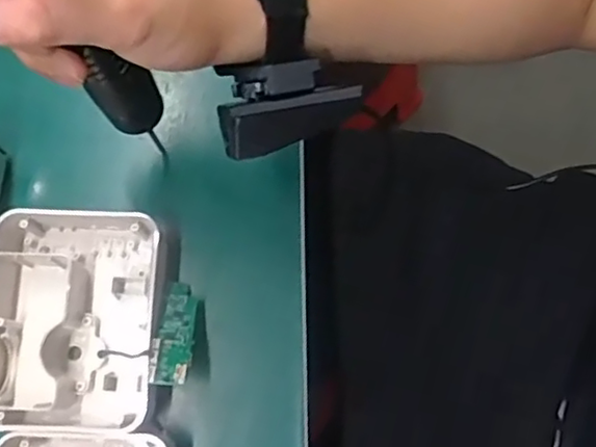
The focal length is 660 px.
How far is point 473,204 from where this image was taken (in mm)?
523

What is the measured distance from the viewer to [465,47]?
0.365 m

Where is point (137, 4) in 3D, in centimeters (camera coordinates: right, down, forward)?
(-6.3, -8.6, 25.8)

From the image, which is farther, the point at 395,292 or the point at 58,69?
the point at 395,292

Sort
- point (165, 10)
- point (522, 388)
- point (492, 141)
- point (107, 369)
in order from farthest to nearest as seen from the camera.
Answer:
point (492, 141) > point (522, 388) > point (107, 369) > point (165, 10)

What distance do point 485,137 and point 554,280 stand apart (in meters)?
0.142

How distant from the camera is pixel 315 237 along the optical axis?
51.8cm

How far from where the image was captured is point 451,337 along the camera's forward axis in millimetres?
510

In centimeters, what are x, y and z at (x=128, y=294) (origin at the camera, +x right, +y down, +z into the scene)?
(-10.8, 4.5, 41.8)

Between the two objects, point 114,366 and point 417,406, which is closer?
point 114,366

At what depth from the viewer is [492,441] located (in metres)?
0.495

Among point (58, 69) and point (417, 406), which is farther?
point (417, 406)

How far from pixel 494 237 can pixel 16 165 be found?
350 mm

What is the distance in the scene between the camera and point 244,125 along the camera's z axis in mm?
315

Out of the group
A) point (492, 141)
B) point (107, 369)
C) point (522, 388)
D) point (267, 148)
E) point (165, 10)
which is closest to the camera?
point (165, 10)

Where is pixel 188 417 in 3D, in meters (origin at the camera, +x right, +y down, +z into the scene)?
(-0.069, 0.122, 0.413)

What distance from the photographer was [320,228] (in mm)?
518

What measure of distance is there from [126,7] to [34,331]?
0.237 metres

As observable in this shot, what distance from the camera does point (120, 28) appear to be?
10.08 inches

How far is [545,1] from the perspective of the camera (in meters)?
0.355

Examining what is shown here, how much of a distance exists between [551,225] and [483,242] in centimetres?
5.3

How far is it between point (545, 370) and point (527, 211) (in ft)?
0.398
